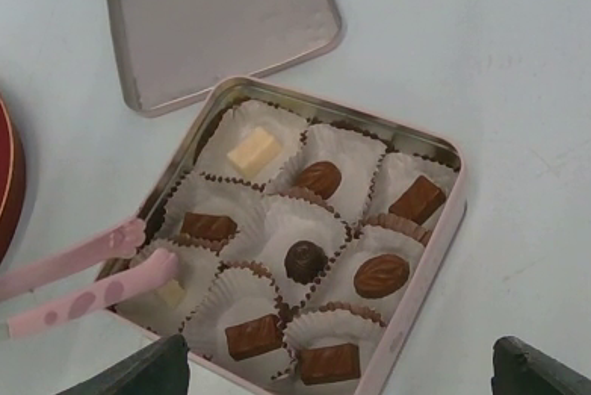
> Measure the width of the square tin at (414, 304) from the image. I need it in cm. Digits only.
18.6
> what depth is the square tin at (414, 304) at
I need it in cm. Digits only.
34.8
